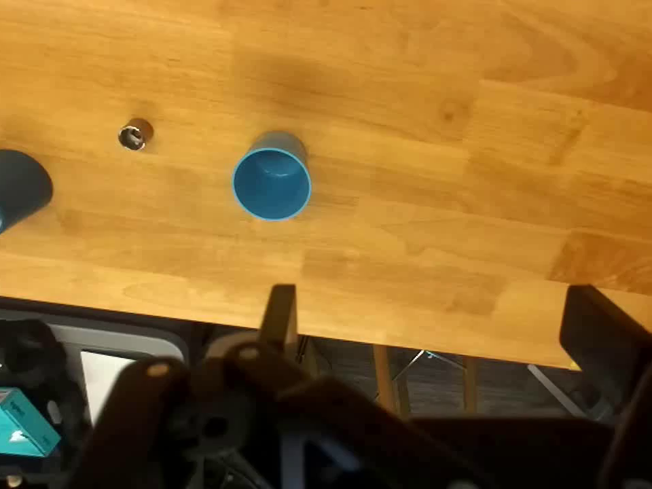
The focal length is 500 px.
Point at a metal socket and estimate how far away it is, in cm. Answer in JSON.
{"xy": [136, 133], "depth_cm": 52.6}
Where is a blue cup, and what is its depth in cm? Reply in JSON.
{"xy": [272, 184], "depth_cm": 53.5}
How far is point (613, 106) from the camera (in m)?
0.52
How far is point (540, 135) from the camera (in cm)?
54.0
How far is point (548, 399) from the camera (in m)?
1.74
